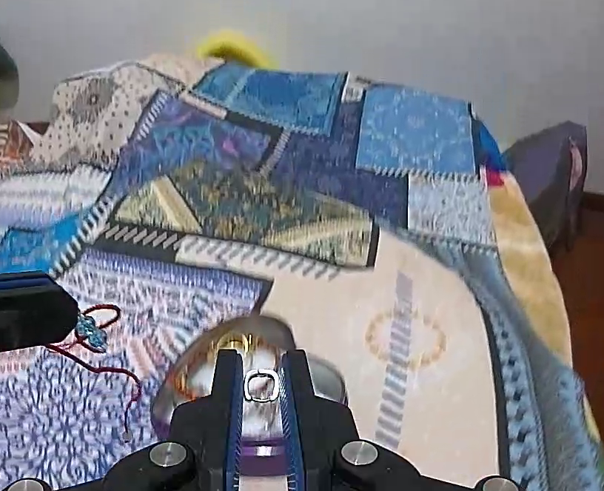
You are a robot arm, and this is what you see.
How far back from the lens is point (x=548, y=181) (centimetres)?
123.9 cm or so.
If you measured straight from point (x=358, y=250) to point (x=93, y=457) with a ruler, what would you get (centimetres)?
roughly 25.9 cm
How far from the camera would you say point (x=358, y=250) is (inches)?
Estimated at 15.1 in.
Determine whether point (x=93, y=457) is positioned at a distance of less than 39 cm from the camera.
Yes
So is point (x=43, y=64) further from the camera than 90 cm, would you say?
Yes
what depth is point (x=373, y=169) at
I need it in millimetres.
Looks like 679 mm.
